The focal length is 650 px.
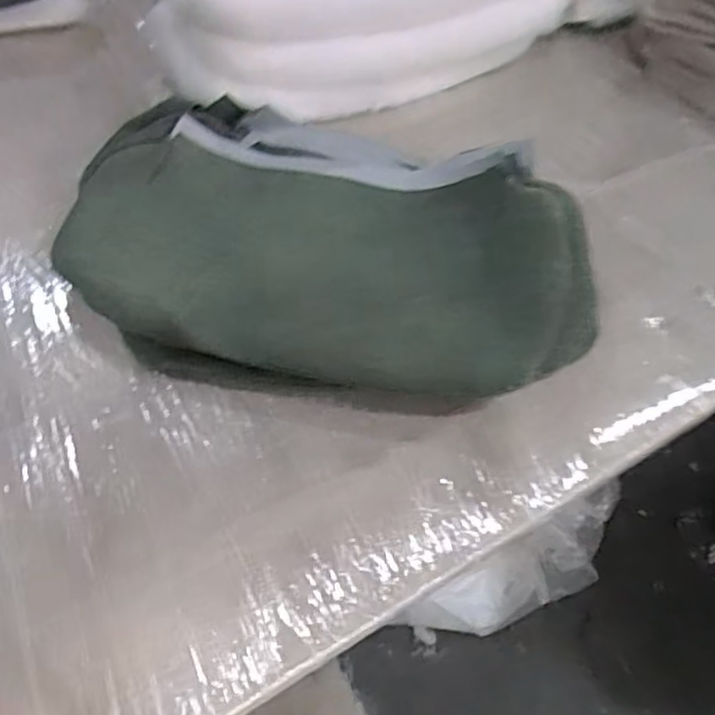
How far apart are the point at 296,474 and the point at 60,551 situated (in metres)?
0.18

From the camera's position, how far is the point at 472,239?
0.60 m

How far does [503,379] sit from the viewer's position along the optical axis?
53.6 centimetres

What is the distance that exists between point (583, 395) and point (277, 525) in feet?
0.90

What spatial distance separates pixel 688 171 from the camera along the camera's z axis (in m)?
0.73

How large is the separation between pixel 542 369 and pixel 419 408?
104 millimetres

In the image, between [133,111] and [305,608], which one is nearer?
[305,608]

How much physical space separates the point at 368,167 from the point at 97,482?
41.5 centimetres

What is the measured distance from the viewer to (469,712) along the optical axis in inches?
43.37

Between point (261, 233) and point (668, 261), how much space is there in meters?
0.40

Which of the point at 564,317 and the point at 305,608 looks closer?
the point at 305,608

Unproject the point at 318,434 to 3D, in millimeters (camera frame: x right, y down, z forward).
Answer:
(-32, 61, 522)

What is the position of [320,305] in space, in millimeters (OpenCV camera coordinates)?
(-33, -46, 556)

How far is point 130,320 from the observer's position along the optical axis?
1.793 feet

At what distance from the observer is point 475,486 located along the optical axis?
0.51 meters

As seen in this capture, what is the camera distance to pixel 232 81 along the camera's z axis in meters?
0.70

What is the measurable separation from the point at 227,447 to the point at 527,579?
0.74 m

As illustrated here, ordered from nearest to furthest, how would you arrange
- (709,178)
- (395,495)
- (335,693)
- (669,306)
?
(395,495), (669,306), (709,178), (335,693)

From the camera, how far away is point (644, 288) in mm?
631

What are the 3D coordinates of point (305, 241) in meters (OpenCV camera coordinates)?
(-0.049, -0.110, 0.608)

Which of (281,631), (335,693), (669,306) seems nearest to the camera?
(281,631)

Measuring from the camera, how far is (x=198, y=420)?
20.72 inches

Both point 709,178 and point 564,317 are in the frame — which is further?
point 709,178
